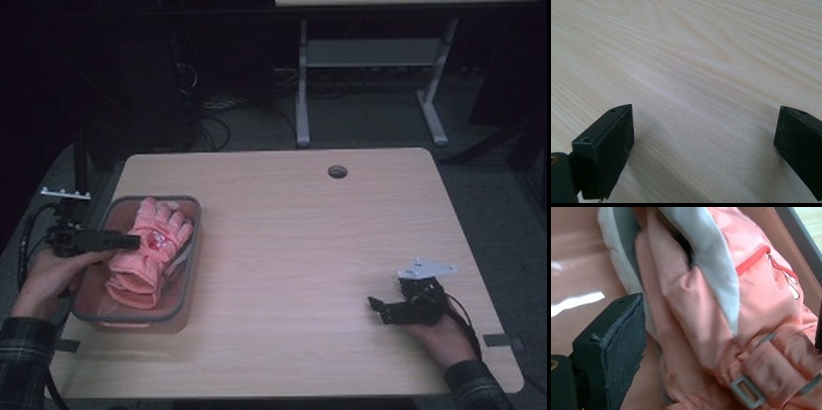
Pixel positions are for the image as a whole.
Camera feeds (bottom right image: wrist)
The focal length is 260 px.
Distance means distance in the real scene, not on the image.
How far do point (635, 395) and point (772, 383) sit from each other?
12.0 cm

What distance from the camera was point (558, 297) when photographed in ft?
0.63

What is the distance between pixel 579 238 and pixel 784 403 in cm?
18.6

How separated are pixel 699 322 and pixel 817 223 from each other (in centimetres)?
30.4

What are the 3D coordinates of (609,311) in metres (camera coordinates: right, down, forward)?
(-0.024, 0.001, 0.082)

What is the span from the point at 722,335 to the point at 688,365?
0.105 ft

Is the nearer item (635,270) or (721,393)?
(721,393)

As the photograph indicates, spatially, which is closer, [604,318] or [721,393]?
[604,318]

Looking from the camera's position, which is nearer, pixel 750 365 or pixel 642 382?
pixel 750 365

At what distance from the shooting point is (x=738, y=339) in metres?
0.12

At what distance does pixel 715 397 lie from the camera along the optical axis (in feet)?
0.45

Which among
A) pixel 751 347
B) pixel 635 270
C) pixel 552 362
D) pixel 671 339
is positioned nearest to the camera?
pixel 552 362

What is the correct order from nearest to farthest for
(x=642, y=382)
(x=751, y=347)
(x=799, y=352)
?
(x=799, y=352) < (x=751, y=347) < (x=642, y=382)

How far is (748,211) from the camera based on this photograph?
0.21 meters

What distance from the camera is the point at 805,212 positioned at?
0.33 metres

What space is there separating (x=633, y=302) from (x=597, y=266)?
13.6cm

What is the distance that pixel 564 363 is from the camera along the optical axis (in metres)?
0.07

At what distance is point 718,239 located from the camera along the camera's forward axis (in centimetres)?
10.6

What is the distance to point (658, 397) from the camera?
19.5 centimetres

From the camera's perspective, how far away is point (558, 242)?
0.653ft

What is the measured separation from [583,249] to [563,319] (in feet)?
0.19

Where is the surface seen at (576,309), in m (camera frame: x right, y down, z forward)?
(-0.080, 0.001, 0.195)

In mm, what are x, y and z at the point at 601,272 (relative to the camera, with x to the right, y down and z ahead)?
(-67, -29, 209)
